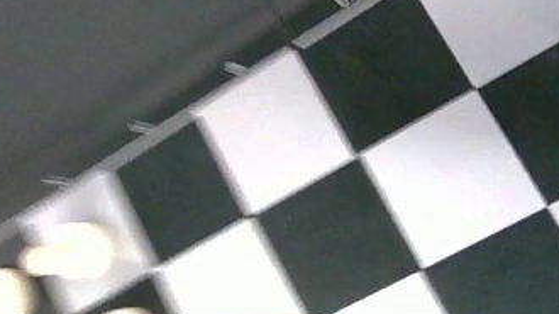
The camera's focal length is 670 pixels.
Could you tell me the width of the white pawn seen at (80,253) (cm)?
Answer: About 1.6cm.
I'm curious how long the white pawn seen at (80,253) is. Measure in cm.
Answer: Probably 2.5cm.
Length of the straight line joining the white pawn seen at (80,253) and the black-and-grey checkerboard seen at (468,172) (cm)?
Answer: Close to 10.3cm.
